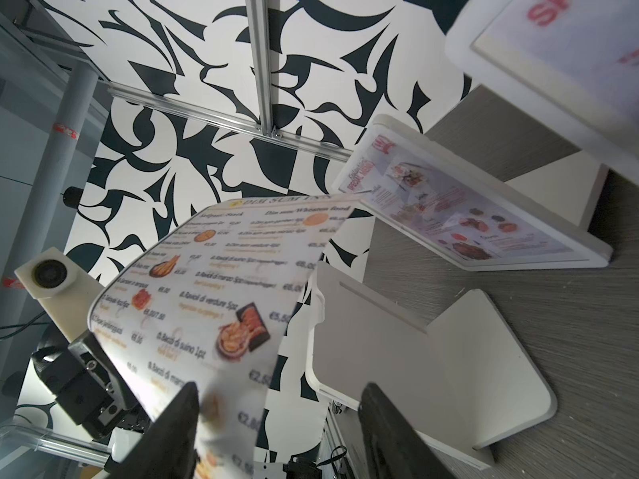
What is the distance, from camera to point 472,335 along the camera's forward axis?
352mm

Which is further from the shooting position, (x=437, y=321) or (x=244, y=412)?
(x=437, y=321)

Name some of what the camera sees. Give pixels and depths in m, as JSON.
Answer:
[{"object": "empty menu holder", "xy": [416, 351], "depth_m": 0.356}]

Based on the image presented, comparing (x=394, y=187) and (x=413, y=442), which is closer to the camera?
(x=413, y=442)

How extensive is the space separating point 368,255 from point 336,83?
0.453 meters

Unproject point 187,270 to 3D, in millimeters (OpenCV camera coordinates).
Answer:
(-75, 17, 144)

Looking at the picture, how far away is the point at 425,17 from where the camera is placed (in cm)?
45.1

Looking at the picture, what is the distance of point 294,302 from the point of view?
0.107m

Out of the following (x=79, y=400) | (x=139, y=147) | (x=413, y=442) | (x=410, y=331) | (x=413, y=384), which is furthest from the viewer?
(x=139, y=147)

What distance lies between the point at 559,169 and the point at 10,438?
1.344 metres

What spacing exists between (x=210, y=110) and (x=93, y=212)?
0.485 meters

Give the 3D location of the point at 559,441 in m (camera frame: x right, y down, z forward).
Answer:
(0.196, 0.156, 0.247)

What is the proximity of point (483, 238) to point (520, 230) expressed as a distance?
0.147 feet

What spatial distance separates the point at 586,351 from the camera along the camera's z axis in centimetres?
24.5

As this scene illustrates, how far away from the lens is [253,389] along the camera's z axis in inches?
3.50

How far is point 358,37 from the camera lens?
508mm

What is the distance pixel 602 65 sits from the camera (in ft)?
0.351

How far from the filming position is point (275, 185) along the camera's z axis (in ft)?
2.891
